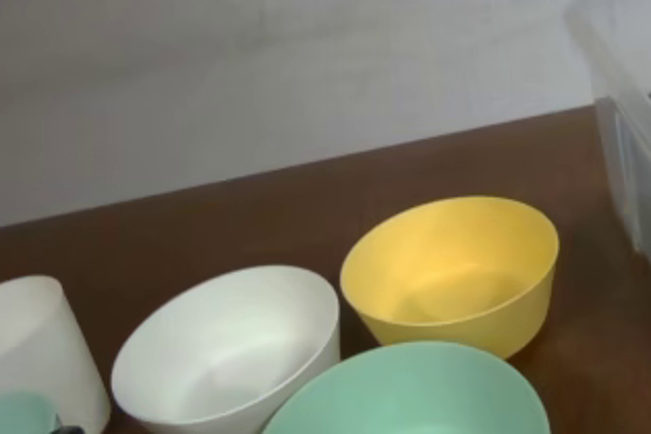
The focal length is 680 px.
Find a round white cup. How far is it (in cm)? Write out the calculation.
Position in the image: (233, 345)
Endpoints: (156, 433), (305, 271)
Size in the image = √((305 − 156)² + (433 − 271)²) = 220 px
Actual size ≈ 11.5 cm
Distance from the camera = focal length × actual size / size in the image = 680 × 11.5 / 220 = 35.5 cm
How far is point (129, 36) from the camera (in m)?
0.58
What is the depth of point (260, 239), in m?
0.53
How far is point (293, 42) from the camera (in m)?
0.59
